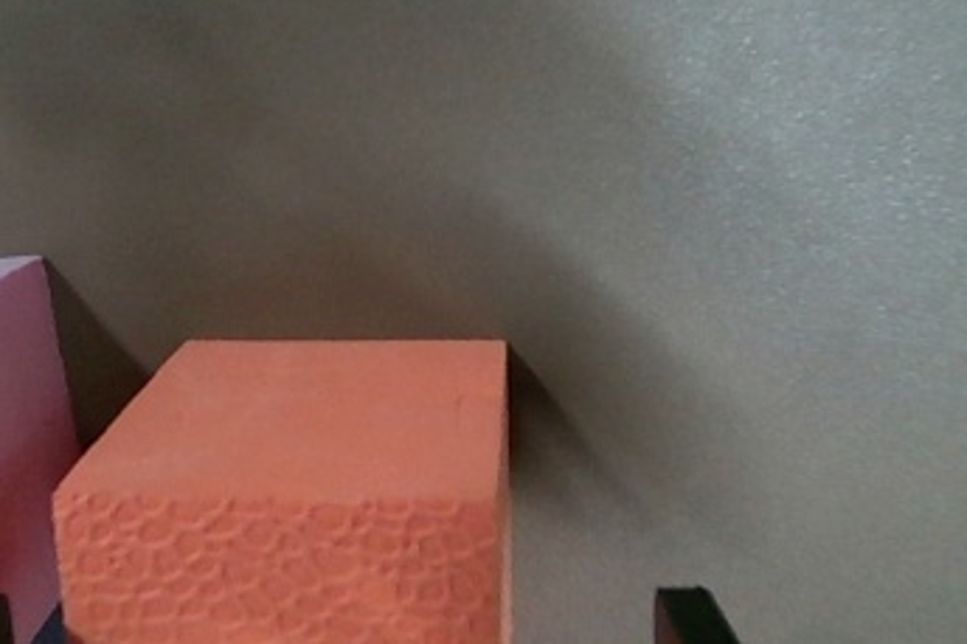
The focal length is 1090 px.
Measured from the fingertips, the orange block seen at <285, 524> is 3.9 cm away.
